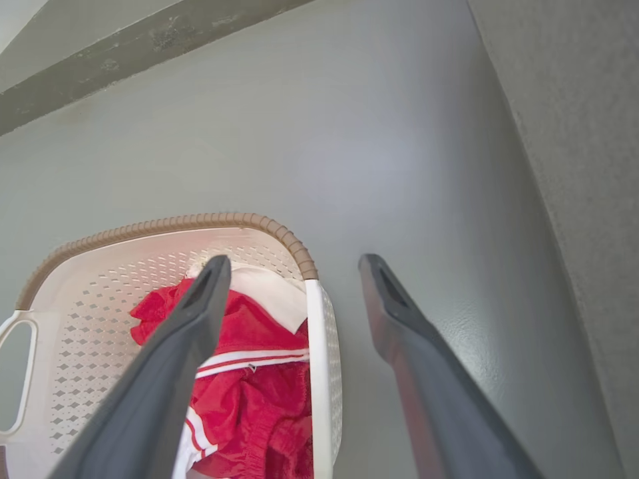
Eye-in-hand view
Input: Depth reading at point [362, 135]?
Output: 38.5 cm
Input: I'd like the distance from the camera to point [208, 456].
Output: 25.4 cm
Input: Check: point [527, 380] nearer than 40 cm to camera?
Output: yep
